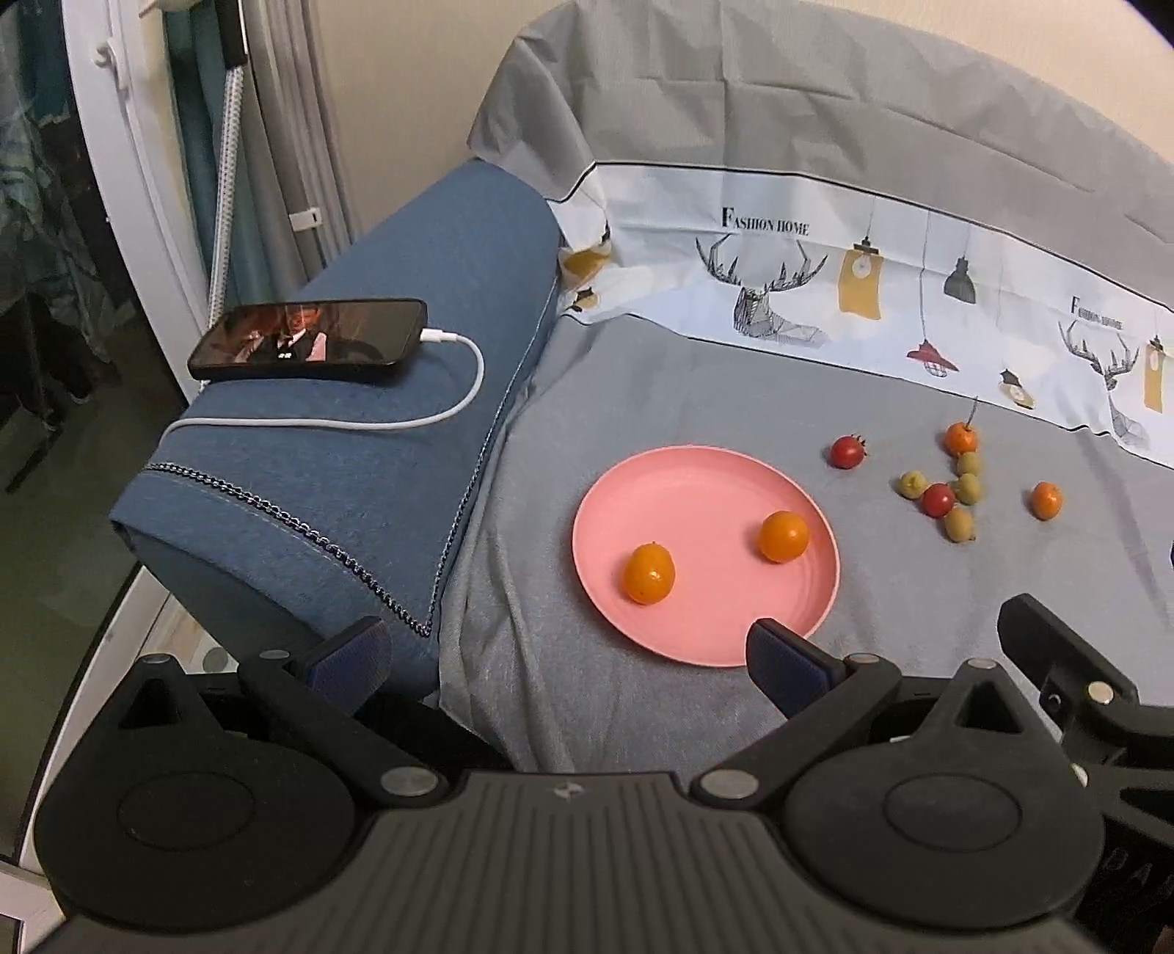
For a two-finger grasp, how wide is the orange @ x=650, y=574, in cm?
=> Somewhere near 3.5 centimetres.
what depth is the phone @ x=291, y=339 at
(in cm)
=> 30.8 centimetres or so.
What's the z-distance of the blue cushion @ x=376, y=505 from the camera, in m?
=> 0.280 metres.
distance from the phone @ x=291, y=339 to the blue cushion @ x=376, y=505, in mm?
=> I'd say 132 millimetres.
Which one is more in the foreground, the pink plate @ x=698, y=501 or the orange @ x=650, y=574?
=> That would be the orange.
